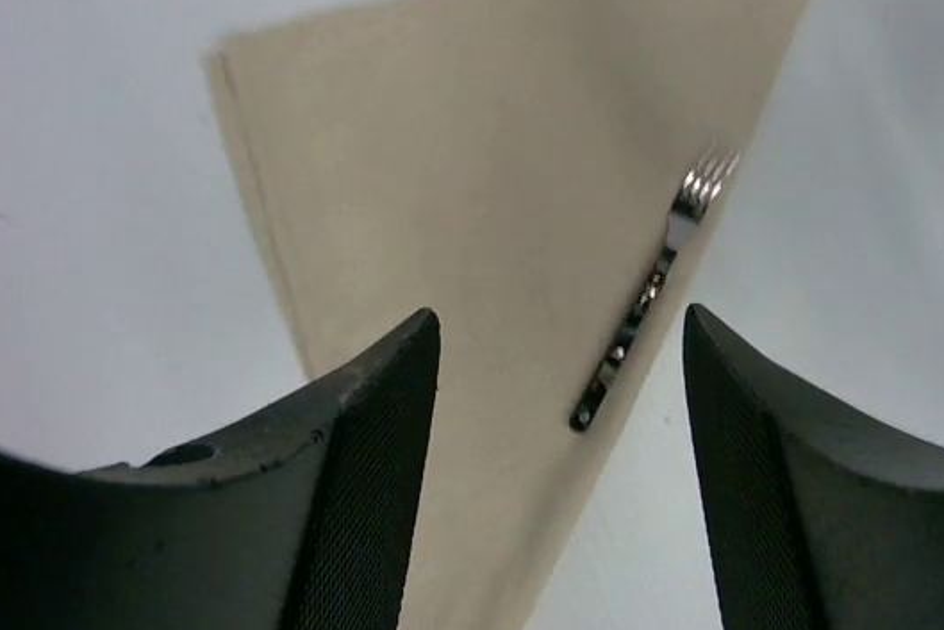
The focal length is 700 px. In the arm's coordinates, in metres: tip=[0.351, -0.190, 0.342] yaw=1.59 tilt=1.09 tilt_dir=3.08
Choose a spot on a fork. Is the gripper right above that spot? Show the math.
Fork: pixel (702, 186)
Where the gripper would land: (484, 347)
Error right in the image ~ 0.150 m
Error up in the image ~ 0.111 m
Image right, in the arm's axes = (cos(yaw), sin(yaw)) = (cos(1.59), sin(1.59)) = (-0.019, 1.000)
Image up, in the arm's axes = (-sin(yaw), cos(yaw)) = (-1.000, -0.019)
Move = error right * image right + error up * image up = 0.150 * (-0.019, 1.000) + 0.111 * (-1.000, -0.019) = (-0.114, 0.148) m
Target = tip + move = (0.351, -0.190) + (-0.114, 0.148) = (0.237, -0.042) m
Distance to move = sqrt((-0.114)**2 + 0.148**2) = 0.187 m
Lined up (within 0.02 m)? 0.187 >= 0.02, so no
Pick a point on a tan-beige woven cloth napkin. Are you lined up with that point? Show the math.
Tan-beige woven cloth napkin: pixel (472, 150)
Where the gripper would land: (484, 347)
Error right in the image ~ -0.011 m
Error up in the image ~ 0.130 m
Image right, in the arm's axes = (cos(yaw), sin(yaw)) = (cos(1.59), sin(1.59)) = (-0.019, 1.000)
Image up, in the arm's axes = (-sin(yaw), cos(yaw)) = (-1.000, -0.019)
Move = error right * image right + error up * image up = -0.011 * (-0.019, 1.000) + 0.130 * (-1.000, -0.019) = (-0.130, -0.013) m
Target = tip + move = (0.351, -0.190) + (-0.130, -0.013) = (0.221, -0.203) m
Distance to move = sqrt((-0.130)**2 + (-0.013)**2) = 0.131 m
Lined up (within 0.02 m)? 0.131 >= 0.02, so no
